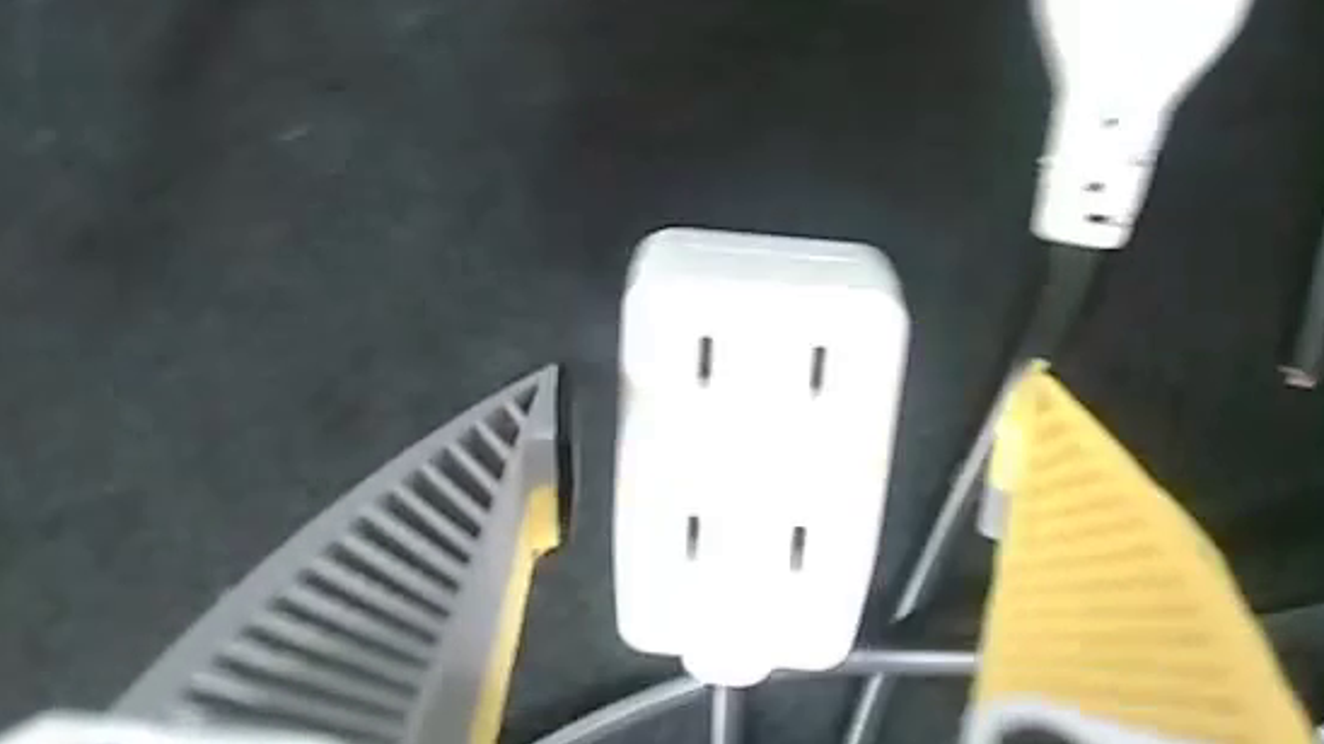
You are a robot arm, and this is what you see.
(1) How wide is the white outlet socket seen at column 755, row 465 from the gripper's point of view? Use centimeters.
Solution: My estimate is 3.0 centimeters.
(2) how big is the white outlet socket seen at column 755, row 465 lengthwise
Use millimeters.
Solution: Estimated 54 millimeters.
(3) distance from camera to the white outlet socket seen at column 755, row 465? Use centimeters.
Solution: 12.1 centimeters from the camera.
